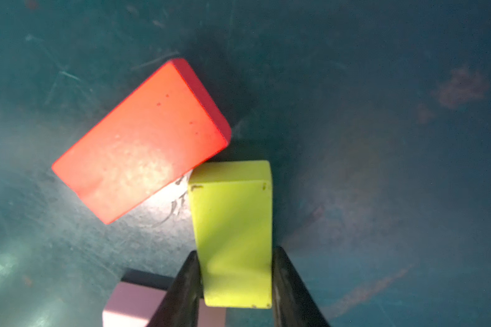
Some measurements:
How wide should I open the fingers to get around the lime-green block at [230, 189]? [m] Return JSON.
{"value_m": 0.029}

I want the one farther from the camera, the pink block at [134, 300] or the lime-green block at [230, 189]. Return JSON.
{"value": "pink block"}

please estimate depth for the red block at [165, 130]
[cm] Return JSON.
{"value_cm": 6.6}

